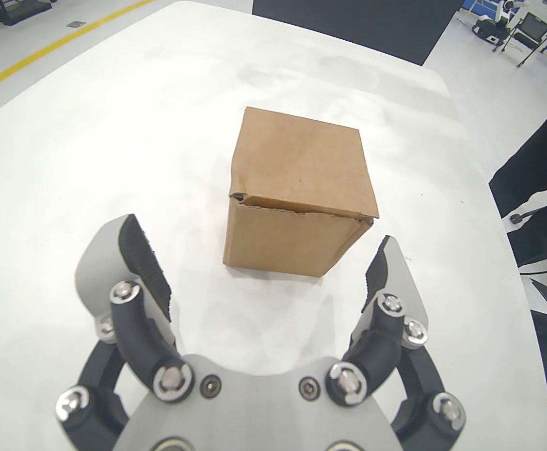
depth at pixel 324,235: 13.8 cm.
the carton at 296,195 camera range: 11.7 cm.
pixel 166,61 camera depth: 32.4 cm.
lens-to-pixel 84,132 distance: 22.7 cm.
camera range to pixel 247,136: 13.4 cm.
